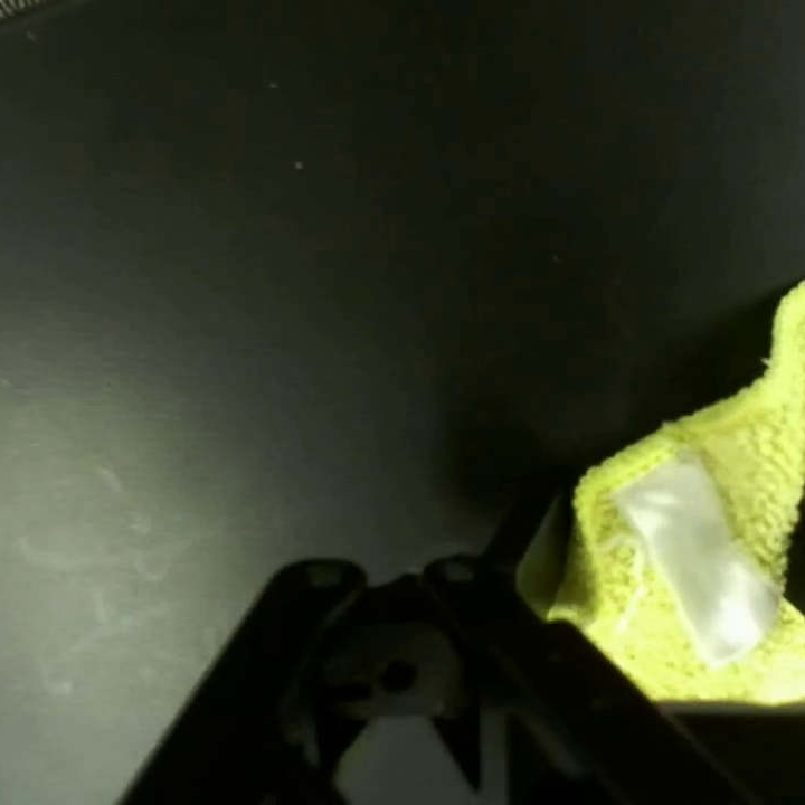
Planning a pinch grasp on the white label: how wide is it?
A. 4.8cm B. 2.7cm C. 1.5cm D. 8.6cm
C

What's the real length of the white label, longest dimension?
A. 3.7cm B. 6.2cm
A

